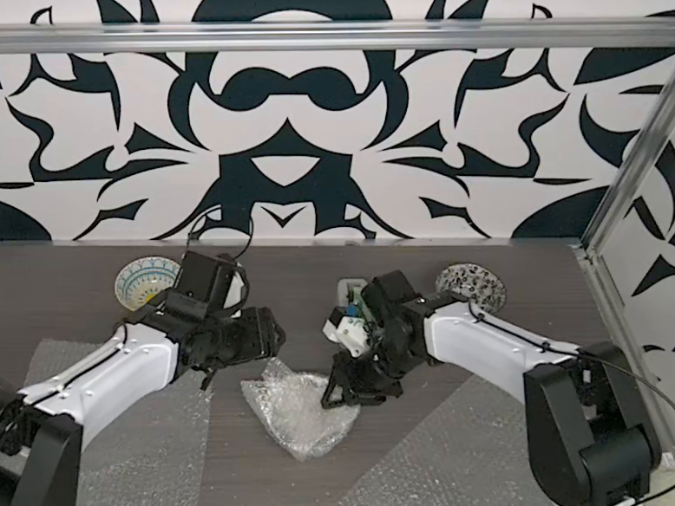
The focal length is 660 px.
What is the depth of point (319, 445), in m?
0.902
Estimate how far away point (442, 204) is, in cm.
121.4
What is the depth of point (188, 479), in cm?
93.0
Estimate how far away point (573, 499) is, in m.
0.560
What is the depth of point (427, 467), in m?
0.941
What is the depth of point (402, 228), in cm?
125.6
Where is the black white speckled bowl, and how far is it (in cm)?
(475, 282), 113.3 cm
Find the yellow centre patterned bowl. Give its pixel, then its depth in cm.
(139, 281), 113.3 cm
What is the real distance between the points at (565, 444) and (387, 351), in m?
0.316
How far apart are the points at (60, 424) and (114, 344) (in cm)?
14.4
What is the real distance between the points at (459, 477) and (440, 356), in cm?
27.9
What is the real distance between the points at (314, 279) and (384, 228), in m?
0.227
